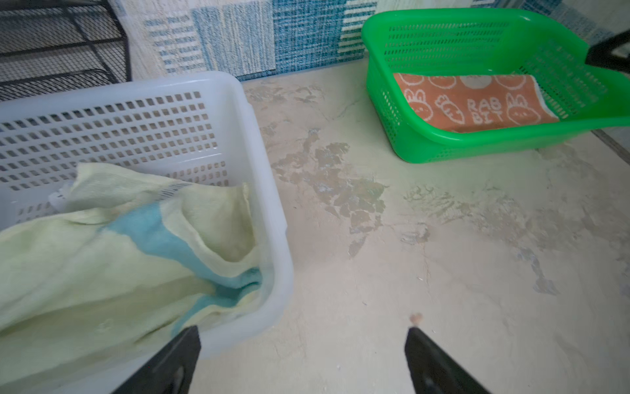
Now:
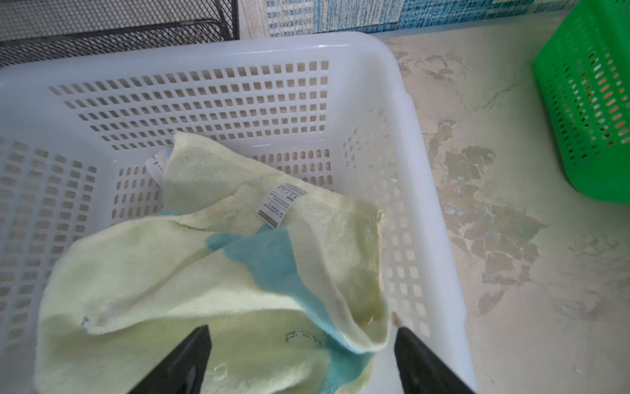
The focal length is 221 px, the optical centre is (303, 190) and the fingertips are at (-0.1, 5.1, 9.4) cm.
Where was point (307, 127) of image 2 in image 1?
[201, 145]
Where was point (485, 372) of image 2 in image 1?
[359, 298]
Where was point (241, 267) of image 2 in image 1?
[125, 238]
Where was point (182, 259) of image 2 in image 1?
[74, 251]
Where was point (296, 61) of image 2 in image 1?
[173, 94]
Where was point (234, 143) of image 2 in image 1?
[138, 167]
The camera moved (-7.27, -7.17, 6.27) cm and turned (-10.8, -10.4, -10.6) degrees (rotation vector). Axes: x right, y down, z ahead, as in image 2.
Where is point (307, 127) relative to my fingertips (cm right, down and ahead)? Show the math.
Match in image 1: (201, 145)
Lens distortion: small
Without the rotation = (201, 145) rotated by (10.8, 10.4, 10.6) degrees = (255, 89)
Parallax in x = 255 - 307 = -52 px
Pixels from centre = 255 - 303 = -48 px
Depth = (focal length * move right - pixels from centre * move ahead) / parallax = (221 * (-7.27) - (-48) * 6.27) / (-52) = (-1606.67 - (-300.96)) / (-52) = -1305.71 / (-52) = 25.1 cm
Right of the camera ~ 0.5 cm
Down from the camera ~ -6.7 cm
Offset = (right, down, depth) - fingertips = (0.5, -6.7, 25.1) - (-0.1, 5.1, 9.4) = (0.6, -11.8, 15.7) cm
Between the fingers? no
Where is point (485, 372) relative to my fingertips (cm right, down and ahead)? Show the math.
Match in image 1: (359, 298)
Lens distortion: small
Without the rotation = (359, 298) rotated by (10.8, 10.4, 10.6) degrees = (381, 266)
Parallax in y = 266 - 372 = -106 px
Pixels from centre = 266 - 190 = 76 px
Depth = (focal length * move down - pixels from centre * move ahead) / parallax = (221 * (-7.17) - 76 * 6.27) / (-106) = (-1584.57 - 476.52) / (-106) = -2061.09 / (-106) = 19.4 cm
Right of the camera ~ 16.1 cm
Down from the camera ~ 15.0 cm
Offset = (right, down, depth) - fingertips = (16.1, 15.0, 19.4) - (-0.1, 5.1, 9.4) = (16.2, 9.9, 10.0) cm
Between the fingers? no
